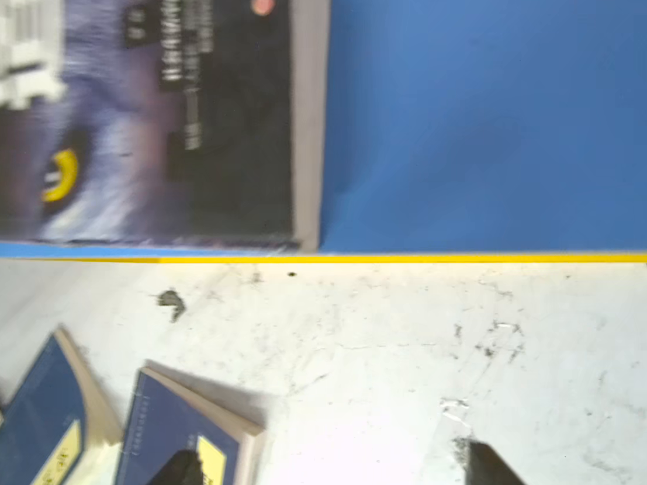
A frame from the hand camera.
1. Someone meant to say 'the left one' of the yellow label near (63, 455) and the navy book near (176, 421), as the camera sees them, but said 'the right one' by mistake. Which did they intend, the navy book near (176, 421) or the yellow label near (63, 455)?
The yellow label
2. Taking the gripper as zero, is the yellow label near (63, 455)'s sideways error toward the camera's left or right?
Left
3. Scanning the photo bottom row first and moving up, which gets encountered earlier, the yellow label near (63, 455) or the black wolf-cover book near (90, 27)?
The yellow label
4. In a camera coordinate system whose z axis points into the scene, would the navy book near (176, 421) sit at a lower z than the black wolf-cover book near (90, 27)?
No
